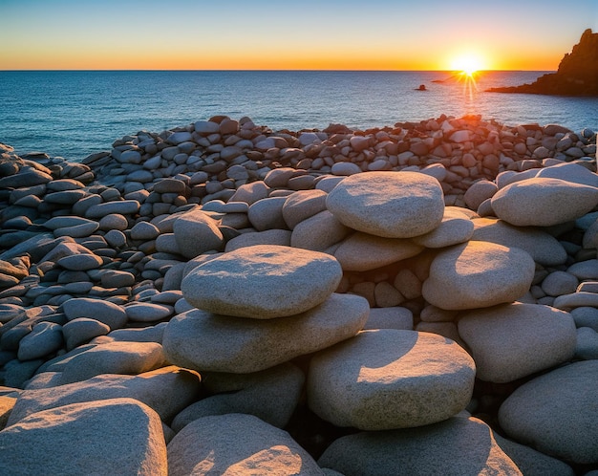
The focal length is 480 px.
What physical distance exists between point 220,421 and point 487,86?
272ft

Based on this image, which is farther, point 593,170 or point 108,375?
point 593,170

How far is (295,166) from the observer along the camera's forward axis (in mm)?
9289

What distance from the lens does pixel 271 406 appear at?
2.60 meters

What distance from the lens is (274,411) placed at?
2.59 meters

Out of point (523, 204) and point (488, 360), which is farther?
point (523, 204)

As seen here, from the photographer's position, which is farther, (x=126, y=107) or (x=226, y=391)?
(x=126, y=107)

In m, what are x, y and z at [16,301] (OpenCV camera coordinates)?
(-2.86, 0.64, 4.90)

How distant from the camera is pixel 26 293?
5.10 meters

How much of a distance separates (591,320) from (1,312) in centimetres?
499

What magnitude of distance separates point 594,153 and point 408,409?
9.31 m

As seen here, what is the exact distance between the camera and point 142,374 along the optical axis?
2855 millimetres

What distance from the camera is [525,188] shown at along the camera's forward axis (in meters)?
4.14

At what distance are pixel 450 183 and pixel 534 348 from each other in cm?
510

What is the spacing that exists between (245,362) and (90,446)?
3.19ft

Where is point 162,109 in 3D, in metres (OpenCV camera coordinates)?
(-9.47, -8.94, 33.72)

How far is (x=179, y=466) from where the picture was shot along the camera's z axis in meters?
1.94

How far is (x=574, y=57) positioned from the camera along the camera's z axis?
5075 centimetres

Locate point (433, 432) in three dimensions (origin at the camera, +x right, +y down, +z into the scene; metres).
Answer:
(0.63, 0.92, 2.29)

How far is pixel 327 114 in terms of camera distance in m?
26.0

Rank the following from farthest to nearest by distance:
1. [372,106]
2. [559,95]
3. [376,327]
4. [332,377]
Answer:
[559,95], [372,106], [376,327], [332,377]

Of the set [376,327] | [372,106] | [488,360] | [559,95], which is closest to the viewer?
[488,360]

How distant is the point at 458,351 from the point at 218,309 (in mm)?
1280
